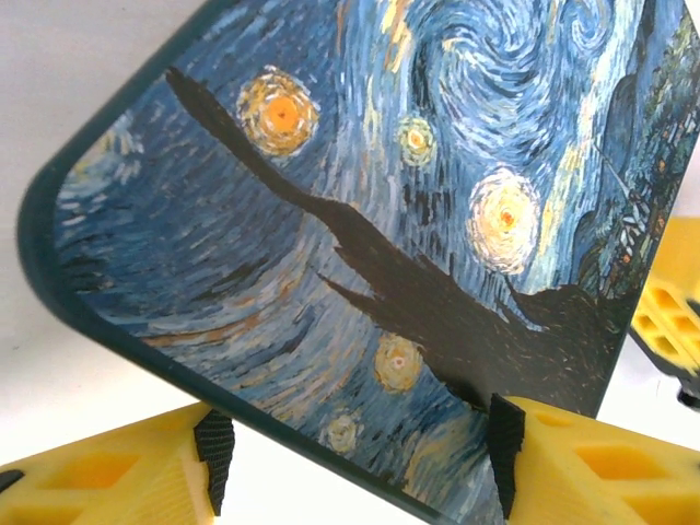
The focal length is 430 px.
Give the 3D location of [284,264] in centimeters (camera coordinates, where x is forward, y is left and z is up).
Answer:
(6.5, 1.0, -0.1)

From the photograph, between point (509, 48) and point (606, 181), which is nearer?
point (509, 48)

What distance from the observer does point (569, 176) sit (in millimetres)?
105

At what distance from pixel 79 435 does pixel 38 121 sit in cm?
8.3

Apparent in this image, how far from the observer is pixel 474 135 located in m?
0.08

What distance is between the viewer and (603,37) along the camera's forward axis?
4.23 inches

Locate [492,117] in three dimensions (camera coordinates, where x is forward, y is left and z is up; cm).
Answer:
(8.8, -2.9, 2.9)

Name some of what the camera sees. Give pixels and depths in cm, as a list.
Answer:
- starry box [438,219]: 8.0 cm

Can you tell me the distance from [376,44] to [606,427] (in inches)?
3.01

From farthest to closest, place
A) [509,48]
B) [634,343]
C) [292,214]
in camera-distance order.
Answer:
[634,343] > [509,48] > [292,214]

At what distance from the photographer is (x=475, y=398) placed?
0.09 meters

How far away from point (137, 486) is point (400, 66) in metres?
0.08

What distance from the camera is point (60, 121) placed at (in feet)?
0.36

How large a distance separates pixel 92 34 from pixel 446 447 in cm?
13.6

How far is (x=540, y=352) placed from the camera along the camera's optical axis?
0.10m

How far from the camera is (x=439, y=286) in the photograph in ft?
0.26

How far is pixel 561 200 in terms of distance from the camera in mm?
104

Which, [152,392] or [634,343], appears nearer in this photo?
[152,392]
